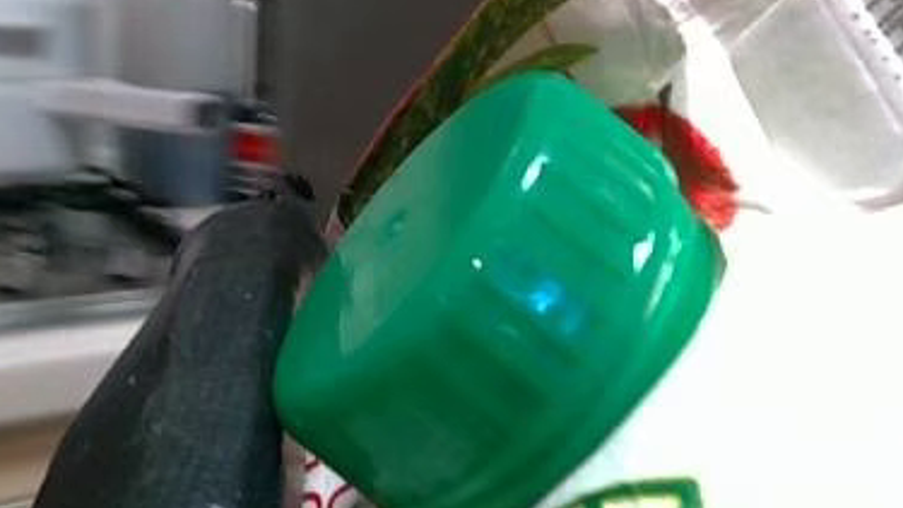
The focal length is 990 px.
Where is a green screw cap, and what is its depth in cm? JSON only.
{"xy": [518, 282], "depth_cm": 6.2}
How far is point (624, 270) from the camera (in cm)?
6.3
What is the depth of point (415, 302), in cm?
6.3
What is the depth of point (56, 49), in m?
0.858
